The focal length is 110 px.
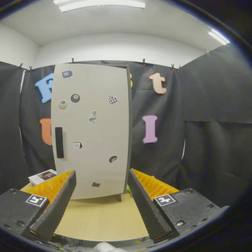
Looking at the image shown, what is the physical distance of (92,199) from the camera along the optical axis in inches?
24.31

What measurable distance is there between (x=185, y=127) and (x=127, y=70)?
39.85 inches

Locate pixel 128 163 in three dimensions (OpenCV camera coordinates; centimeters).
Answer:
(2.3, 22.3, 58.3)

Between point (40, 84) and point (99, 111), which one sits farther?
point (40, 84)

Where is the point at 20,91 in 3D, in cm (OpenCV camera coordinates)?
(-111.1, -46.9, 79.3)

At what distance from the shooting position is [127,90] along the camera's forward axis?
55.3cm

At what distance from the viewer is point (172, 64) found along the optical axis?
121.3 cm

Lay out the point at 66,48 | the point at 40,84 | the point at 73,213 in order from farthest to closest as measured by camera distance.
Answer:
the point at 66,48 → the point at 40,84 → the point at 73,213

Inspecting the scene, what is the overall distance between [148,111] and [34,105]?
1.196 m

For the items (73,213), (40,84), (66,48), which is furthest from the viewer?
(66,48)

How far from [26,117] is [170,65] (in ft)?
6.070

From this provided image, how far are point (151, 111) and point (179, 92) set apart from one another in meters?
0.493

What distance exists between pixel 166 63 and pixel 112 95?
1.209 meters

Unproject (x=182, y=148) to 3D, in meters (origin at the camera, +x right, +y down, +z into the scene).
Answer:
(0.688, 0.289, 1.226)

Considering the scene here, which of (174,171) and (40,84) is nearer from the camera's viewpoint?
(40,84)

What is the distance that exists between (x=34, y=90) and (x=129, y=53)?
1.218 metres

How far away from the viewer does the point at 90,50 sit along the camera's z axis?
1081 millimetres

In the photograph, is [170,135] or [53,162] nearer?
[53,162]

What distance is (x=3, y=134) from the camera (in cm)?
60.0

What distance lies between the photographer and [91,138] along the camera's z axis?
475 mm

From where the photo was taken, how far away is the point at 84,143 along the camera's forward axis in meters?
0.459

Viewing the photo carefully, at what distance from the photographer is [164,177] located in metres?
1.237

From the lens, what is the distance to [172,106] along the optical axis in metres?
1.212
